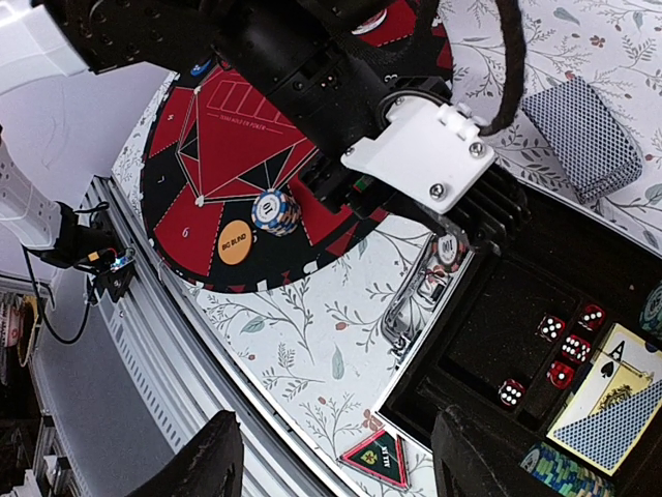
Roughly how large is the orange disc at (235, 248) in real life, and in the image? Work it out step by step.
Physical size ≈ 4.8 cm
Edge pixels: (235, 221), (235, 264)
Apparent size = 264 - 221 = 43 px
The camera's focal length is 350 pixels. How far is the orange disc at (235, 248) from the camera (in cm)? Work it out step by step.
Distance = focal length * physical size / apparent size = 350 * 4.8 / 43 = 39.1 cm
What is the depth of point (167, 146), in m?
0.487
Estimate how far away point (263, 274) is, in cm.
34.7
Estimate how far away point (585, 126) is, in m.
0.214
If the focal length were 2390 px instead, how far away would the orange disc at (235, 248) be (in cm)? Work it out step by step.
Distance = focal length * physical size / apparent size = 2390 * 4.8 / 43 = 266.8 cm
